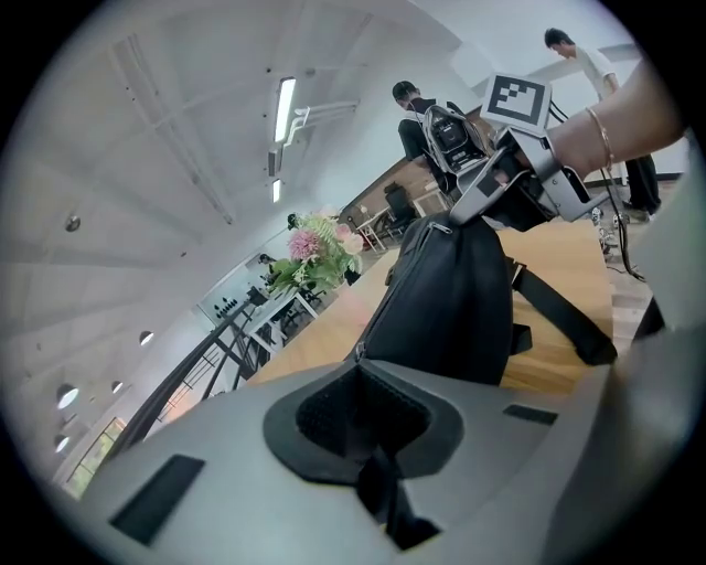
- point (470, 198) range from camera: 15.3 cm
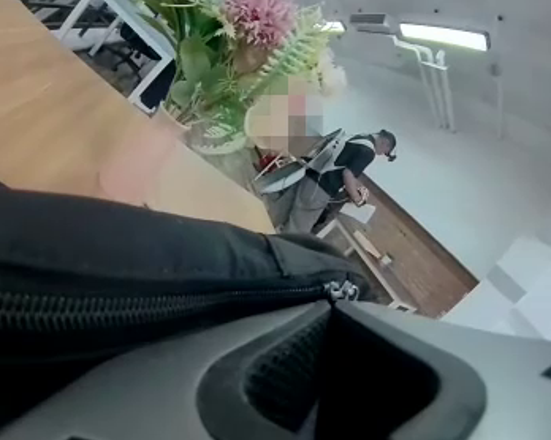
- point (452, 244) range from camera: 223.0 cm
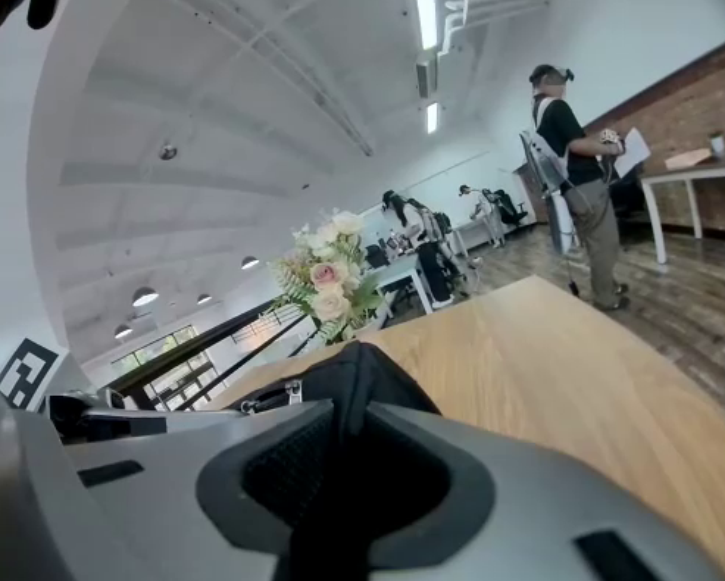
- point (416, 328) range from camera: 60.4 cm
